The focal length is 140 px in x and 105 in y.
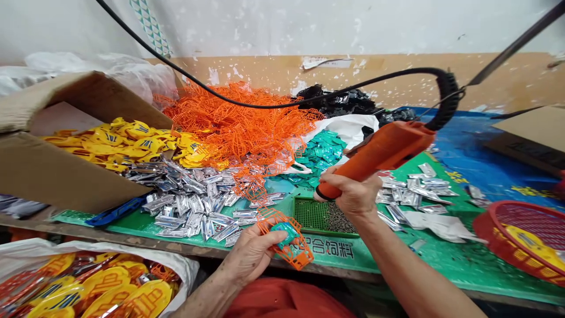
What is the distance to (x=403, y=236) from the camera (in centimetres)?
28.6

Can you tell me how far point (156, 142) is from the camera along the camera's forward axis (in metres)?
0.421

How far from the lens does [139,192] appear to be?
326mm

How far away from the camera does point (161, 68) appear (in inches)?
20.43

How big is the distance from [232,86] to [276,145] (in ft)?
1.712

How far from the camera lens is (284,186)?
0.390 metres

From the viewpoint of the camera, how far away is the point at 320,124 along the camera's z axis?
50.1 centimetres

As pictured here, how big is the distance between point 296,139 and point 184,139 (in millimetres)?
381

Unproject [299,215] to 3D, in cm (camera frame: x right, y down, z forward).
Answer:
(5.2, 16.0, 31.1)

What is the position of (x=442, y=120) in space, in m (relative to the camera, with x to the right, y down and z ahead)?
(0.143, -0.046, 0.120)

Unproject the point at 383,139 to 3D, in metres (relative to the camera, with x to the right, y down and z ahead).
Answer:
(0.117, -0.031, 0.152)

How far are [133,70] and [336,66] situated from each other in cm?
76.9

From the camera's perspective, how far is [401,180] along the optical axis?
0.407 metres

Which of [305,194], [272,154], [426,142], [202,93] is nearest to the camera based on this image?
[426,142]

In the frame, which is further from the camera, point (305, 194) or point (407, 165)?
point (407, 165)

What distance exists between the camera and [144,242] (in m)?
0.274

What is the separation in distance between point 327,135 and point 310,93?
0.318 meters

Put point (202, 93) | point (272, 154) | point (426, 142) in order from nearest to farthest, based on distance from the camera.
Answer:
point (426, 142)
point (272, 154)
point (202, 93)

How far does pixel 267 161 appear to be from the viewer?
45.0 cm

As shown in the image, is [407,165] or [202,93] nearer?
[407,165]

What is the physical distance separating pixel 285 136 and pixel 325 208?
296 millimetres

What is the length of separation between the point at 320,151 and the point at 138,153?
54.0cm
